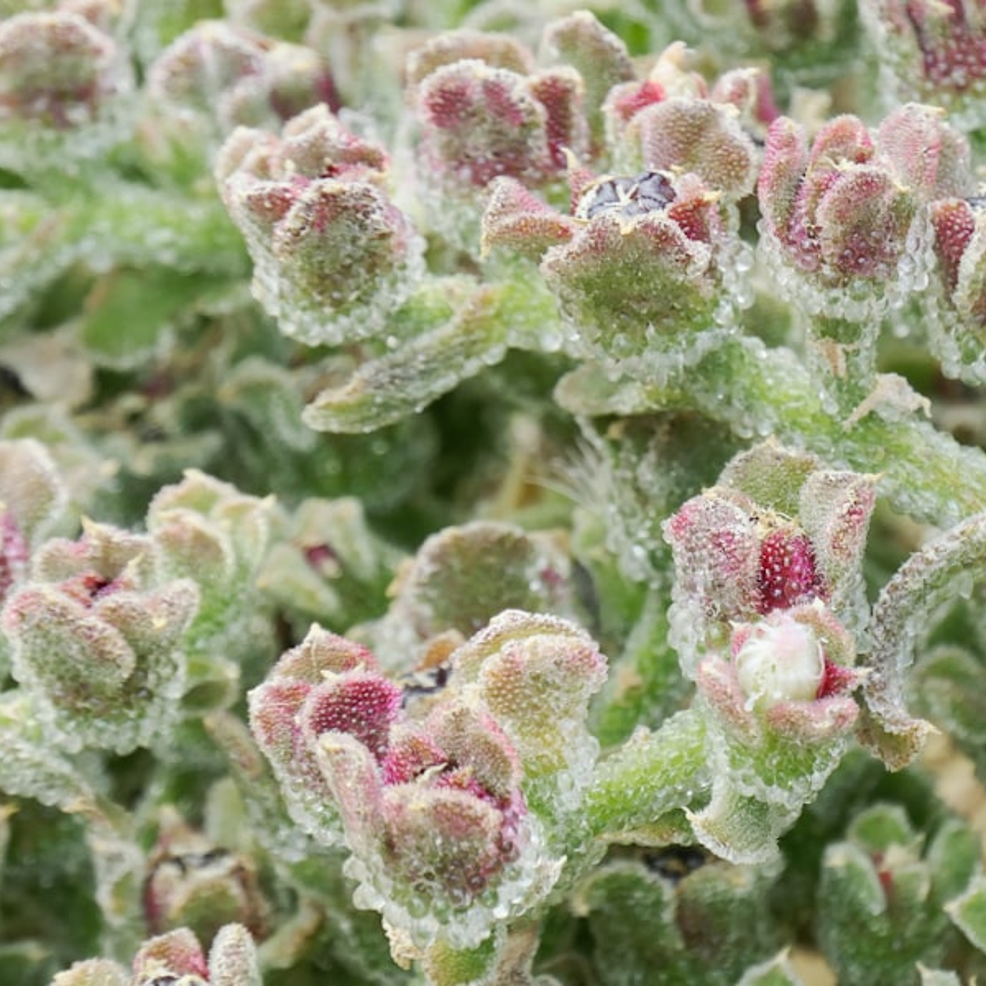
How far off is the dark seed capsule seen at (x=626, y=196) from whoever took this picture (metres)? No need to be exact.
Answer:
0.13
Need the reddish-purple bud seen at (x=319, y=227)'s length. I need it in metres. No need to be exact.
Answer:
0.01
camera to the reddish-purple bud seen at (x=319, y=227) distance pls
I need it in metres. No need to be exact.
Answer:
0.14
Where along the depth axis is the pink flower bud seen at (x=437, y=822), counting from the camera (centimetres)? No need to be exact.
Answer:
12
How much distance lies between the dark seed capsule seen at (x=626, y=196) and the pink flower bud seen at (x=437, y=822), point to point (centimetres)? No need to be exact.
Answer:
3
